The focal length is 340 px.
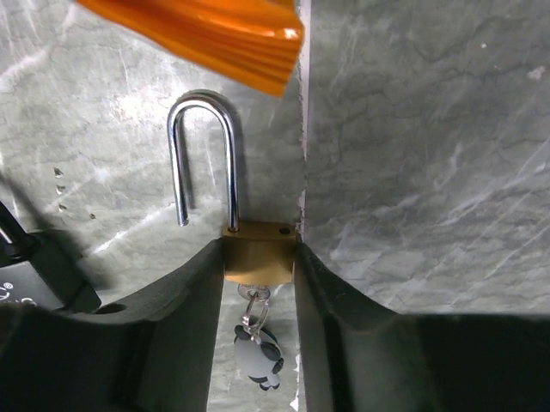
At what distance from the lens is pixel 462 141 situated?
115 mm

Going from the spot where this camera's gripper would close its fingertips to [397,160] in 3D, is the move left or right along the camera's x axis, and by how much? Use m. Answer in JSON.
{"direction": "right", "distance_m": 0.051}

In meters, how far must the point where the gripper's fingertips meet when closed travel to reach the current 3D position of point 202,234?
0.027

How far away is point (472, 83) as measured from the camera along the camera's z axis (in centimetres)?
10.3

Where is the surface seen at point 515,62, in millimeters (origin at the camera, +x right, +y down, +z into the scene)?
(71, -43, 98)

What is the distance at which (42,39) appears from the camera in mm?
106

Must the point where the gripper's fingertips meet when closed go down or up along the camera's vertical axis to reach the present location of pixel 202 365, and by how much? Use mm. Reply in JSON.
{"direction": "down", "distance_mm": 31}

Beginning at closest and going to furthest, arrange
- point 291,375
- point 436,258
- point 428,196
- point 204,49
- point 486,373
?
point 486,373
point 204,49
point 428,196
point 436,258
point 291,375

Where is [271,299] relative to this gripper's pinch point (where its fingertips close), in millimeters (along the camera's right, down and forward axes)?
(4, 31, 29)

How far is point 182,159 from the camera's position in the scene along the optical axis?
0.129 meters

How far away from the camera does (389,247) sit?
0.148 meters

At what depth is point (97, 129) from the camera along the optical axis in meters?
0.124

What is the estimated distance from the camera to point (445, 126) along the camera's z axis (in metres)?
0.112

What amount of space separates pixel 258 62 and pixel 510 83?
0.077 m

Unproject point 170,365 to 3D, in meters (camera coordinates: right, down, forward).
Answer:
(-0.022, 0.034, 0.072)

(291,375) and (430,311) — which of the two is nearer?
(430,311)

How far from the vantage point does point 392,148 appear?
11.8 centimetres

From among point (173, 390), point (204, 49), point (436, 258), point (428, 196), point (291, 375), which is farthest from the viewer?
point (291, 375)

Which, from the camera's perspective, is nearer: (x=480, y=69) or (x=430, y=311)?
(x=480, y=69)

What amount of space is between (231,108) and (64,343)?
9.0 centimetres

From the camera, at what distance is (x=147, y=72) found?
109mm

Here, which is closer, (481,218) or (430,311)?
(481,218)

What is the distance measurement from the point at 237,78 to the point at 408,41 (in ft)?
0.169

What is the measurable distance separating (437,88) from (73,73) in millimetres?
119

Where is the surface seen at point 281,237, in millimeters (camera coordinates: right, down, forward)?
(3, 12, 136)

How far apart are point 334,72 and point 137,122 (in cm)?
7.1

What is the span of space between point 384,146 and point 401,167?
0.012 meters
